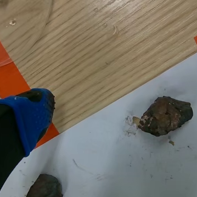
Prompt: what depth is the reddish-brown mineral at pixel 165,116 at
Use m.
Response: About 0.105m from the camera.

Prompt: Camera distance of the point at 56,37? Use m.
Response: Estimated at 0.129m.

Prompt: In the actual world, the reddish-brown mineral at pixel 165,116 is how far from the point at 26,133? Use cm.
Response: ~6.6cm

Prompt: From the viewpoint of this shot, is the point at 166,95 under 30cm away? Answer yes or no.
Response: yes

